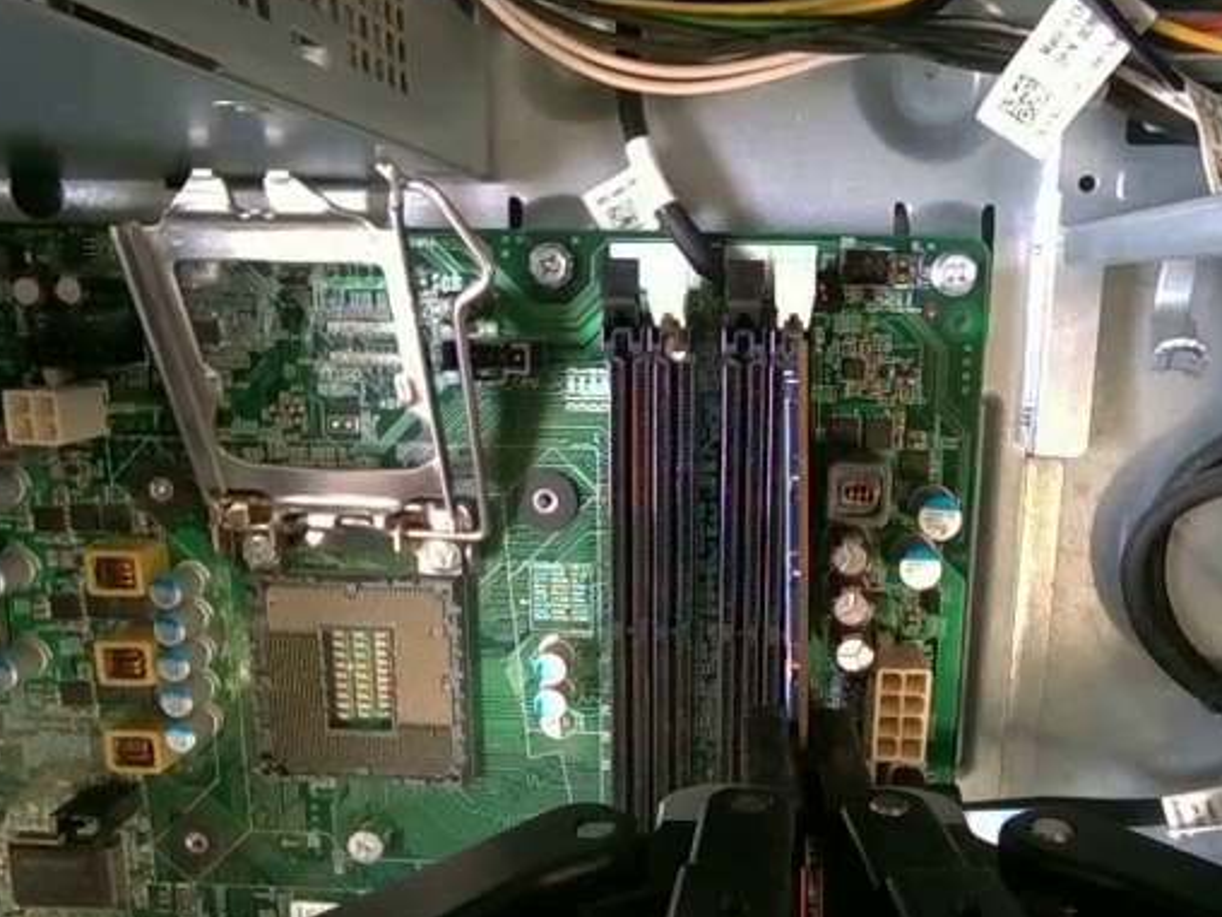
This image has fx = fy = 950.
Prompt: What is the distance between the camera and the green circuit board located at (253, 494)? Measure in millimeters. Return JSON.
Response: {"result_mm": 178}

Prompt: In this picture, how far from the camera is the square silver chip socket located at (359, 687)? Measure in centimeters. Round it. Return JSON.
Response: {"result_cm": 19}

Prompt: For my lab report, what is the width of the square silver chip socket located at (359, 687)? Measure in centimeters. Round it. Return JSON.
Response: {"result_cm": 4}

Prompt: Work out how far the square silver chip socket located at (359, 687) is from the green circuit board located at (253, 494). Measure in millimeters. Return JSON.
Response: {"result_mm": 43}

